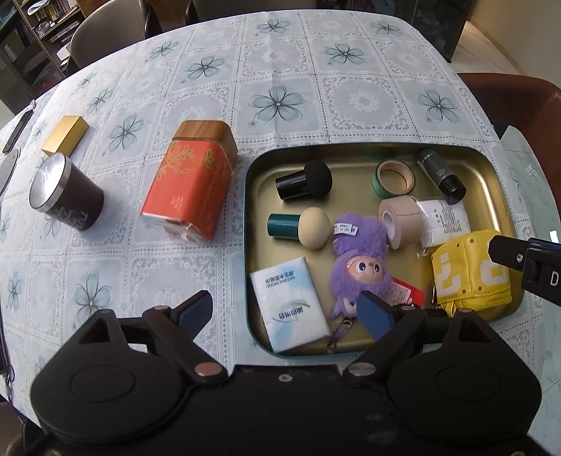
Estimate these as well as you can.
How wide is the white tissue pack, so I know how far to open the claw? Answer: 0.051 m.
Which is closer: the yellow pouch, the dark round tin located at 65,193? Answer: The yellow pouch.
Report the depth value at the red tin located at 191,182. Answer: 0.226 m.
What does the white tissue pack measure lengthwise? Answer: 0.072 m.
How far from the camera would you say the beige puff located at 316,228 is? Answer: 0.235 m.
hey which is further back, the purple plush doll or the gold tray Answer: The gold tray.
